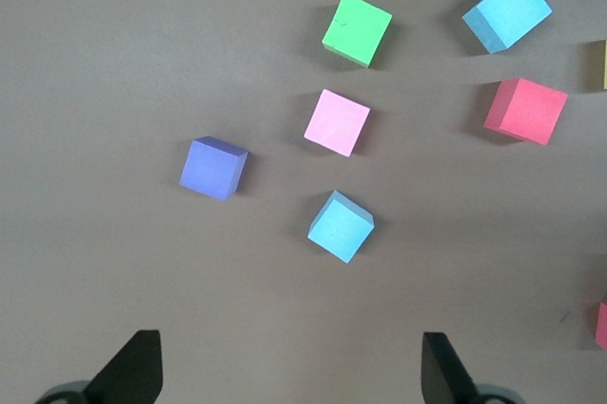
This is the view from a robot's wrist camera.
Q: Is the width of the pink cube at (525, 112) above 17 centimetres?
[A] No [B] Yes
A: [A] No
Q: Looking at this photo, what's the depth of the green cube at (357, 29)?
[A] 49.8 centimetres [B] 103.7 centimetres
A: [A] 49.8 centimetres
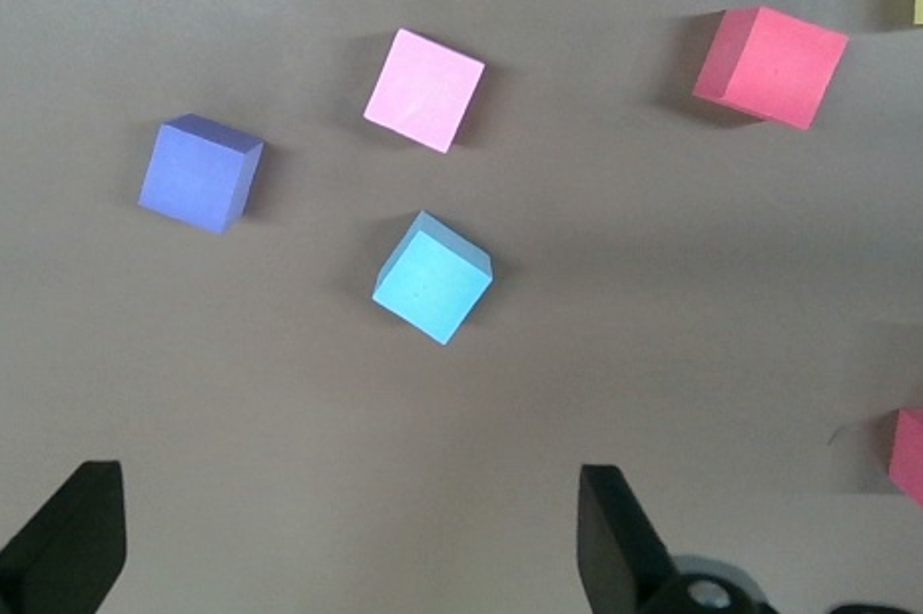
Q: Is the width of the pink block at (772, 60) above 10 centimetres?
[A] Yes [B] No
A: [B] No
Q: Looking at this photo, what's the depth of the pink block at (772, 60)?
[A] 16.6 centimetres [B] 48.1 centimetres [C] 28.3 centimetres
A: [B] 48.1 centimetres
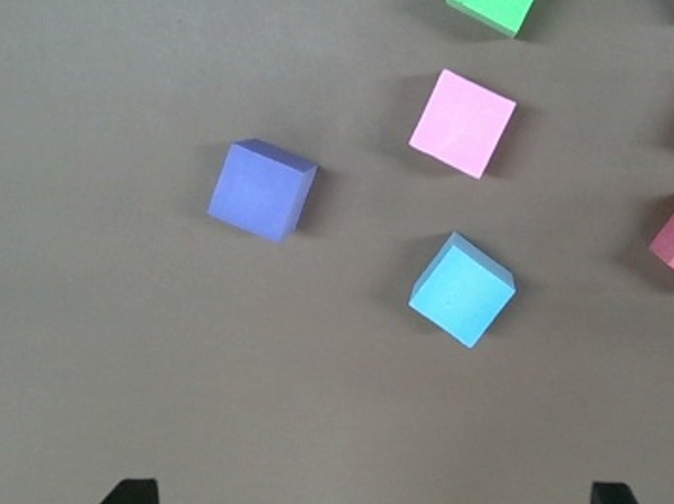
Q: Looking at this photo, what's the depth of the pink cube at (465, 117)?
[A] 194.1 centimetres [B] 102.4 centimetres [C] 28.5 centimetres [D] 54.0 centimetres
A: [D] 54.0 centimetres
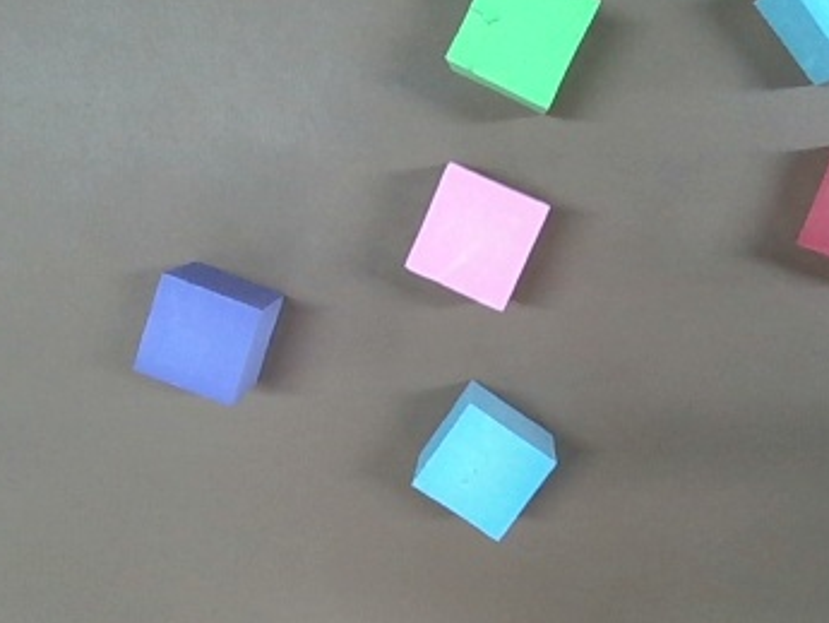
Q: Looking at this photo, what's the depth of the light blue block at (486, 463)?
[A] 122.8 centimetres [B] 187.0 centimetres [C] 80.7 centimetres [D] 53.0 centimetres
A: [D] 53.0 centimetres
